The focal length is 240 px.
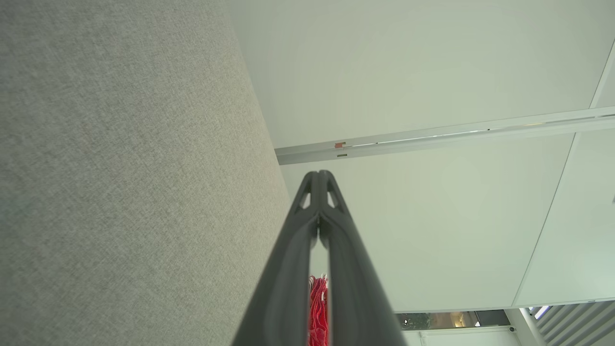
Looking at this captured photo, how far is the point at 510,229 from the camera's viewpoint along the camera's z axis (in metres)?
0.849

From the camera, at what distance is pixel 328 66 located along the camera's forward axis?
642mm

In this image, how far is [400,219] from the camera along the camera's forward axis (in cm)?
88.5

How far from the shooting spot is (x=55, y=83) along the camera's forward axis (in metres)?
0.124

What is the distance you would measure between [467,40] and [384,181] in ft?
1.499

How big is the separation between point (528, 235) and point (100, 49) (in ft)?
4.121

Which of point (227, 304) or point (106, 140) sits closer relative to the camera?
point (106, 140)

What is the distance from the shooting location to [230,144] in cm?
29.6

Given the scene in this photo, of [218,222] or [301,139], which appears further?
[301,139]

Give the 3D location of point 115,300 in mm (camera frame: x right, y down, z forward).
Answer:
(-126, 88, 147)

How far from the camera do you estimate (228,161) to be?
0.934 ft

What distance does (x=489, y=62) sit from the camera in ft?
1.899

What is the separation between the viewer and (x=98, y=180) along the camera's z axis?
0.143 meters

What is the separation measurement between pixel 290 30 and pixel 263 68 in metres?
0.127

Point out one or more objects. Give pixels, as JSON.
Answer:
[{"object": "garment", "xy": [318, 312]}]

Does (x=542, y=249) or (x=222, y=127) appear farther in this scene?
(x=542, y=249)

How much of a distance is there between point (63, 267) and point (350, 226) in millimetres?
161

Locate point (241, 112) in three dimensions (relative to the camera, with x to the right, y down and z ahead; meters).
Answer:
(-0.094, -0.077, 0.335)
